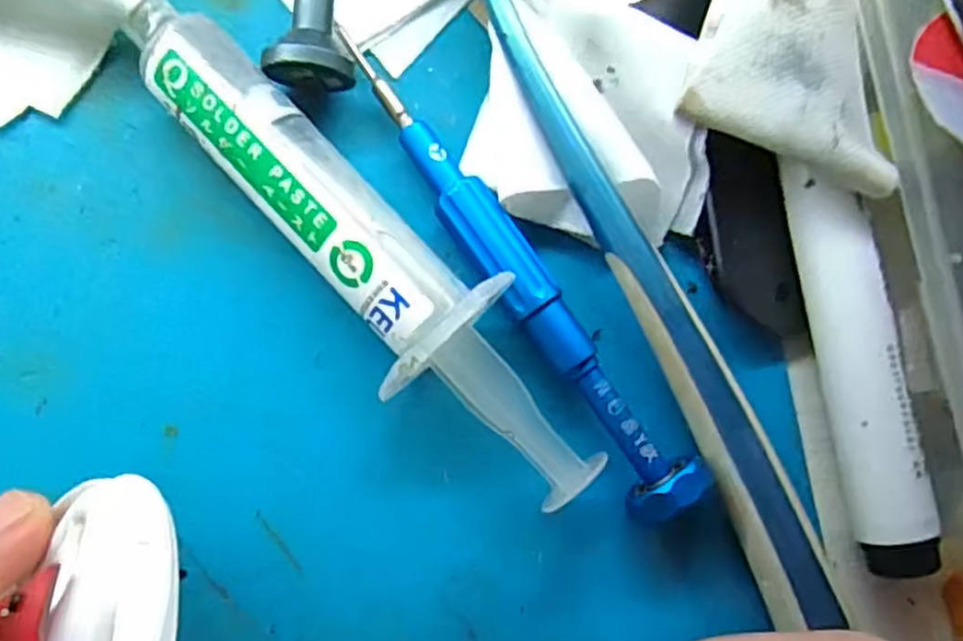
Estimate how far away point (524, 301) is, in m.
0.132
